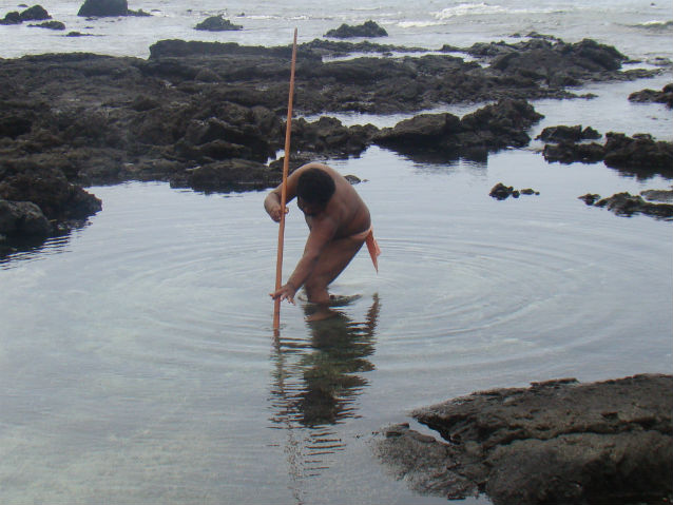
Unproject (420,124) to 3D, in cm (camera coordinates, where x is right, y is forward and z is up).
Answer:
(141, 1593, 214)

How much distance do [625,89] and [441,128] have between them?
33.3ft

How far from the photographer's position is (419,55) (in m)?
33.4

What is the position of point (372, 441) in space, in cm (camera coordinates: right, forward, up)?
(19, 504, -100)

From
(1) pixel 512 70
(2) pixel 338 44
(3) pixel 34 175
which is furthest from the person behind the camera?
(2) pixel 338 44

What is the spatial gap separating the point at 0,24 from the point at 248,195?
39.5 meters

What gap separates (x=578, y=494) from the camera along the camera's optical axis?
4191 mm

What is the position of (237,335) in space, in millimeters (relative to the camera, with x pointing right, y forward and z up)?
(-723, 6957, -611)

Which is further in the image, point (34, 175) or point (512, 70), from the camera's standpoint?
point (512, 70)

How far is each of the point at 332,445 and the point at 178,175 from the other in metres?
8.93

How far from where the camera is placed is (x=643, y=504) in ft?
13.9

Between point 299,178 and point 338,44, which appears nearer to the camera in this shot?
point 299,178

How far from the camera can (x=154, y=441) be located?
5.13 metres

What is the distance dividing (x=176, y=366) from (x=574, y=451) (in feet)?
9.72

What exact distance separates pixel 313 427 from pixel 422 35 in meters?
40.9

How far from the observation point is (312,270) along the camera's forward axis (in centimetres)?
710

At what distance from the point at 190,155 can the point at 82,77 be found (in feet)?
30.4

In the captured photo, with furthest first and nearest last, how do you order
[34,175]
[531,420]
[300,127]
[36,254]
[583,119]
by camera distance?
[583,119] → [300,127] → [34,175] → [36,254] → [531,420]

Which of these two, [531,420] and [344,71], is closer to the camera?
[531,420]

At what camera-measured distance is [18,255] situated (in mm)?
9383

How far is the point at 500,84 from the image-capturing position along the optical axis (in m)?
24.6

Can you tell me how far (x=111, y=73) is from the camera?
23500mm

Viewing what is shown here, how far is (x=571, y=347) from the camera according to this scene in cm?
661
